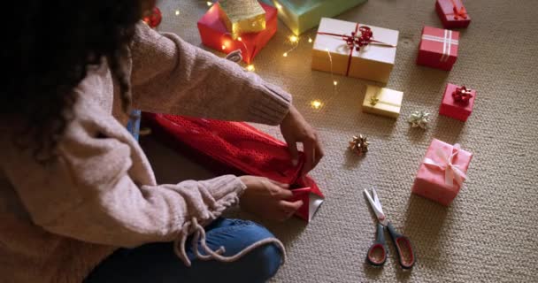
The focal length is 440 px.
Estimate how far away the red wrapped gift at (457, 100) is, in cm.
104.9
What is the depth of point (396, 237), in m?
0.909
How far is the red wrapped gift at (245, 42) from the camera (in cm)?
117.8
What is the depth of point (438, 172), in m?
0.927
